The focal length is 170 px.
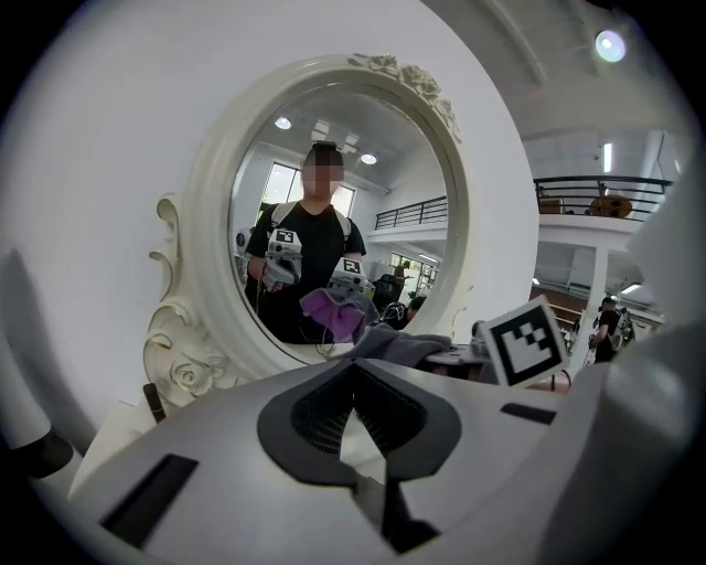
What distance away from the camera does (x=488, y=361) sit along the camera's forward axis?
0.105 meters

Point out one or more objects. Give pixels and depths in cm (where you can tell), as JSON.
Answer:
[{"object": "mirror", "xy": [330, 187]}, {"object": "cloth", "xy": [403, 344], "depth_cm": 17.2}]

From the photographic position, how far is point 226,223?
17.2cm

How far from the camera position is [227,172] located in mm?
146

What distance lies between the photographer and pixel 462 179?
312mm

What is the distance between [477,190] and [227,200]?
50.5cm

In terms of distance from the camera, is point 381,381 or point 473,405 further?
point 381,381

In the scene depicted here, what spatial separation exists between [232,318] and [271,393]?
0.156 meters

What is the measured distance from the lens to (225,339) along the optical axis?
17.4 centimetres

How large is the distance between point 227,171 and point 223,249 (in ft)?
0.306

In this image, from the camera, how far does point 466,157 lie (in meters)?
0.293

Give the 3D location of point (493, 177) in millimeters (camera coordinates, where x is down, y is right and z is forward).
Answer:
(-309, 420, 358)

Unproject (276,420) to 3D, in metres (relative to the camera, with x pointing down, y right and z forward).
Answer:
(0.051, -0.027, 0.047)

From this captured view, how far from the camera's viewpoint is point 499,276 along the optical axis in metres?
0.451

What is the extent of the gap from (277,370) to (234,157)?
283 mm

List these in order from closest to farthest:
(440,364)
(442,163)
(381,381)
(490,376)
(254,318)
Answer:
(381,381), (490,376), (440,364), (254,318), (442,163)

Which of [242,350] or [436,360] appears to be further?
[242,350]

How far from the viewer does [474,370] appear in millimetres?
115
